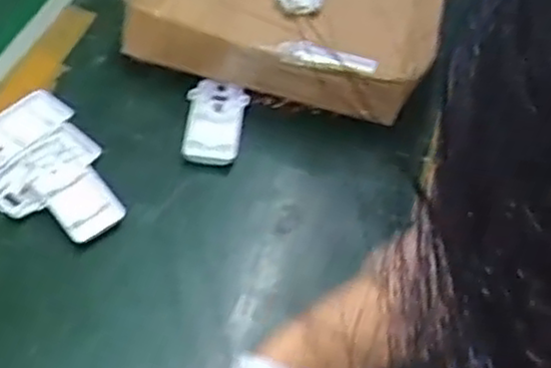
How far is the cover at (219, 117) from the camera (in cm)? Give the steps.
Edge pixels: (222, 83), (203, 164)
Physical size ~ 7.7 cm
Apparent size = sqrt((222 - 203)**2 + (164 - 83)**2) = 83 px
Focal length ~ 740 px
Distance = focal length * physical size / apparent size = 740 * 7.7 / 83 = 68.7 cm
